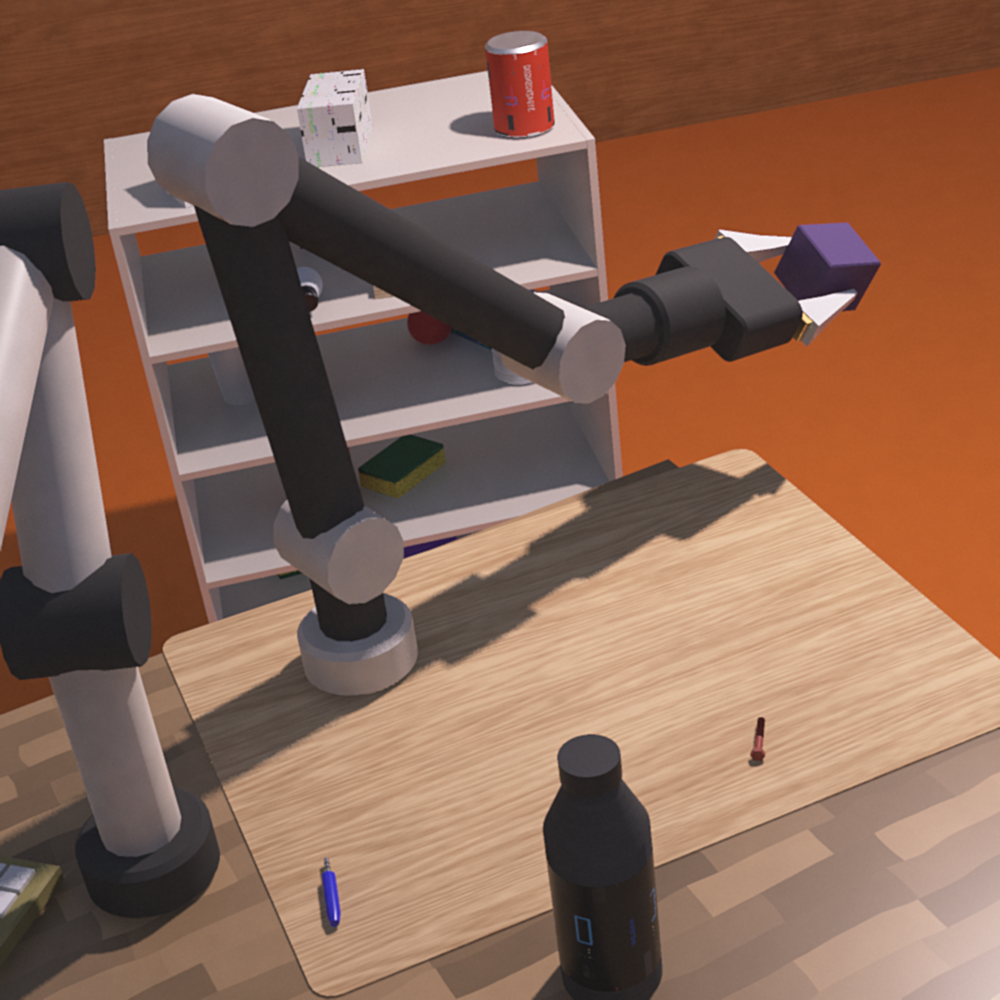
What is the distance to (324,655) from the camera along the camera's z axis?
3.475 ft

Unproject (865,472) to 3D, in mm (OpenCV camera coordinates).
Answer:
(625, -47, 2846)

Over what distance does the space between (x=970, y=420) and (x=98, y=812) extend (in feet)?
7.59

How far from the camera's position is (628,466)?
9.666ft

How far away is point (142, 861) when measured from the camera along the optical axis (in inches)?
36.17

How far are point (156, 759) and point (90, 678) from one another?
0.245 feet

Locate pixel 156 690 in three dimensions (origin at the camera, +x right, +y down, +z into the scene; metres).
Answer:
(-0.228, 0.126, 1.104)

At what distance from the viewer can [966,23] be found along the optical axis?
170.71 inches

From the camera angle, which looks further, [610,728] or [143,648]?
[610,728]

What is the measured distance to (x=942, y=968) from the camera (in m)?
0.84

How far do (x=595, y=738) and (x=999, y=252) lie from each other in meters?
2.95

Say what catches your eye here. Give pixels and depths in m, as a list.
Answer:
- bolt [759, 739]: 0.988 m
- plug [331, 894]: 0.918 m

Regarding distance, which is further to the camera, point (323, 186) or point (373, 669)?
point (373, 669)

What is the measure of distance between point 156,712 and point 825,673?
1.413 feet

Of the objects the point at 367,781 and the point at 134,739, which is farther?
the point at 367,781

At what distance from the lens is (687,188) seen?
13.010 ft

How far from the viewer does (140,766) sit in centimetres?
89.6

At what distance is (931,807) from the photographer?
3.071ft
